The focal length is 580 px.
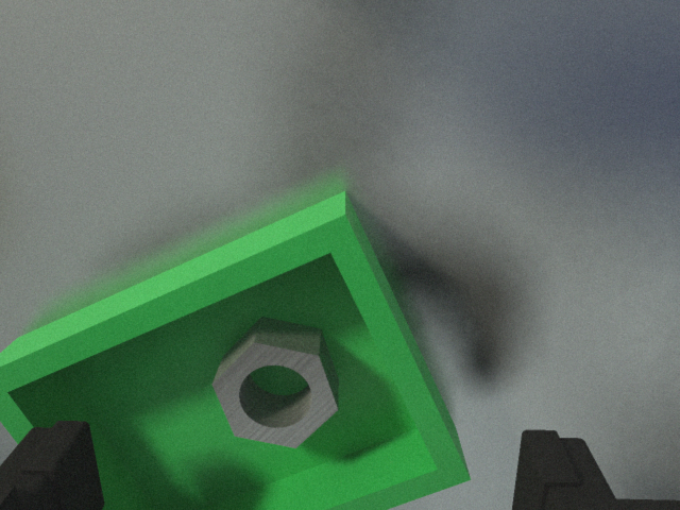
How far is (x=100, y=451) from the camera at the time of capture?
0.494 feet

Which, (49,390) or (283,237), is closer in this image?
(283,237)

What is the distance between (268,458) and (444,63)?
0.358 feet

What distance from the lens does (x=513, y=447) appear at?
6.20 inches

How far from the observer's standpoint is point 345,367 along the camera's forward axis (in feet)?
0.479

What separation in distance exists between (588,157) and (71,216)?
0.120m

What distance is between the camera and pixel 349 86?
0.126 meters

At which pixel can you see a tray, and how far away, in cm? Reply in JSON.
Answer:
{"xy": [176, 362], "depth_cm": 14.6}

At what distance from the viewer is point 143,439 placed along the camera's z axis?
15.4 centimetres

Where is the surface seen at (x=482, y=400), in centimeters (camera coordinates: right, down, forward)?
(3.8, 3.8, 15.2)

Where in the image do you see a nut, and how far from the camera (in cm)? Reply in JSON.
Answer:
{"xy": [266, 407], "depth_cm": 14.3}

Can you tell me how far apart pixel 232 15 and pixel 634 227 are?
103 millimetres

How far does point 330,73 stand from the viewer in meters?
0.125

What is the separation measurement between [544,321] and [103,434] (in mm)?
118

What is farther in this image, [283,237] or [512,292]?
[512,292]

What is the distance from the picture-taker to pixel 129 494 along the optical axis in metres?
0.154

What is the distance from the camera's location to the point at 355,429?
0.152 m

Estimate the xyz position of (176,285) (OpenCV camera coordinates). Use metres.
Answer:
(-0.035, 0.006, 0.123)

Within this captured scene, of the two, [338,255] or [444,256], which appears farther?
[444,256]
